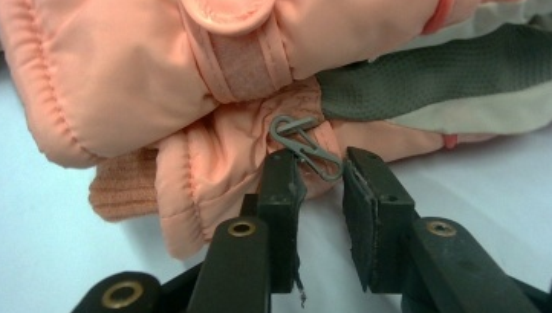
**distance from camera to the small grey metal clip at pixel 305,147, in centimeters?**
10.2 centimeters.

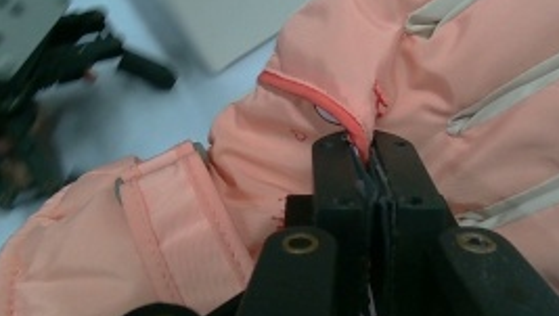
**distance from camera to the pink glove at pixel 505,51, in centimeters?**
10.2 centimeters.

